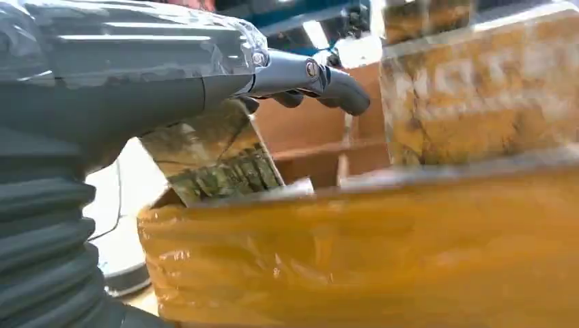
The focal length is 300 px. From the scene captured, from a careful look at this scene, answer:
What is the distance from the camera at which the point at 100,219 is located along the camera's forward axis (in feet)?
1.70
